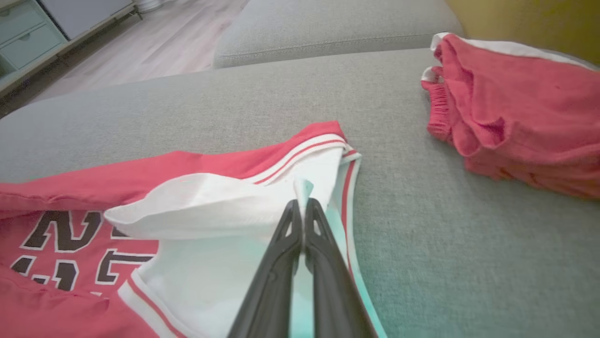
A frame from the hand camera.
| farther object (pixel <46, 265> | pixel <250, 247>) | Pixel <46, 265> |
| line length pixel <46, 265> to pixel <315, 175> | 226 mm |
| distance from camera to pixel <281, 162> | 170 mm |
